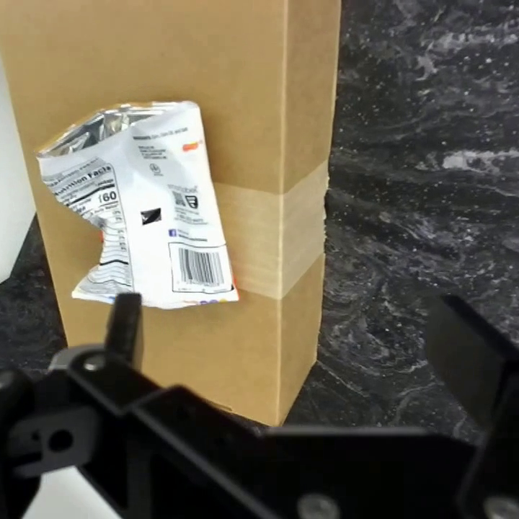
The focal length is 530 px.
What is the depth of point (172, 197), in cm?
33.1
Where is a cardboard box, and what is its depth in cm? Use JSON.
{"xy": [155, 64], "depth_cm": 31.5}
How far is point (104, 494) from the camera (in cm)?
10.9
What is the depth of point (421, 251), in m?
0.371
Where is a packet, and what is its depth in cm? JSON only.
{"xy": [173, 216], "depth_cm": 34.0}
